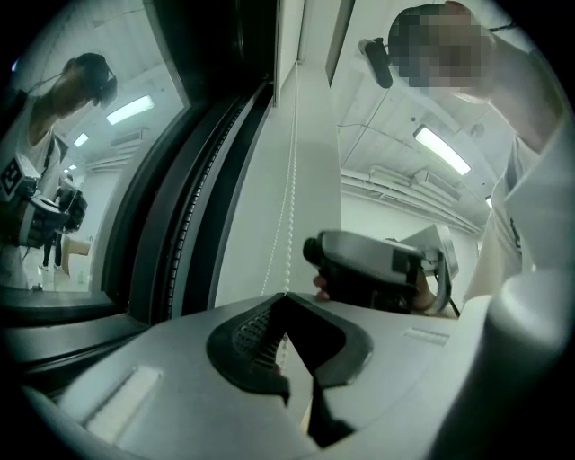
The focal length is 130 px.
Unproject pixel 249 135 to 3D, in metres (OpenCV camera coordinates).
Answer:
(-0.089, -0.229, 0.289)

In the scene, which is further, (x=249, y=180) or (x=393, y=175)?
(x=393, y=175)

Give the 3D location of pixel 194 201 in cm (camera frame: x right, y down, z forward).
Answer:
(-14.6, -4.3, 19.2)

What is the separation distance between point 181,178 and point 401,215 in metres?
3.342

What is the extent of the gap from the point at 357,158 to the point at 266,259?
7.681ft

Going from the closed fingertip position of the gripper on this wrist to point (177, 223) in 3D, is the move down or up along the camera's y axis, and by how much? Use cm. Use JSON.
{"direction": "up", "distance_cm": 6.1}

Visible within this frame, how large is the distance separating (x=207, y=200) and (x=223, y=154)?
100 millimetres

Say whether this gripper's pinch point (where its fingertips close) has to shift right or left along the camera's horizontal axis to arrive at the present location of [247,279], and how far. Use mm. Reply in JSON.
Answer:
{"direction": "left", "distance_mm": 80}

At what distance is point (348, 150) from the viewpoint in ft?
5.881

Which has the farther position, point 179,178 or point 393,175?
point 393,175

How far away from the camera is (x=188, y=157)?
0.663 ft

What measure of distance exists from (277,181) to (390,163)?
97.61 inches

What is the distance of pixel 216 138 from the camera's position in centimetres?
22.4

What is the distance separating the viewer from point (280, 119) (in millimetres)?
367

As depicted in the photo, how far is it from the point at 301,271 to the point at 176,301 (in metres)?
0.218

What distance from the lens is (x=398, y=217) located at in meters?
2.293

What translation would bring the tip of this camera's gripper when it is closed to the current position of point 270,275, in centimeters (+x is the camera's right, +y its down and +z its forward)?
(-3.6, 3.5, 13.6)

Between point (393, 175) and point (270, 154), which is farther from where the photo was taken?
point (393, 175)

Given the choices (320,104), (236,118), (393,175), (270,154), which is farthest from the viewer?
(393,175)

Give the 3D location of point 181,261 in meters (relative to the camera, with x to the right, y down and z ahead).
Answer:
(-0.157, 0.051, 0.172)

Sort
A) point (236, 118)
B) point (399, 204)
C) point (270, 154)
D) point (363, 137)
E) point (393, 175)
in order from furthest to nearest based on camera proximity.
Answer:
point (399, 204)
point (393, 175)
point (363, 137)
point (270, 154)
point (236, 118)

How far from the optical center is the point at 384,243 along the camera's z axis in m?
0.097

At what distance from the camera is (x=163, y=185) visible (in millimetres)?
182

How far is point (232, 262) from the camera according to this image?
0.809 ft

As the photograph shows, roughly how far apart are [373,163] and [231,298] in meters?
2.576

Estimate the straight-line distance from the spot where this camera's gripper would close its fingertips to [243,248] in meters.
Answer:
0.172

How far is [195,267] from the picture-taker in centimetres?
20.6
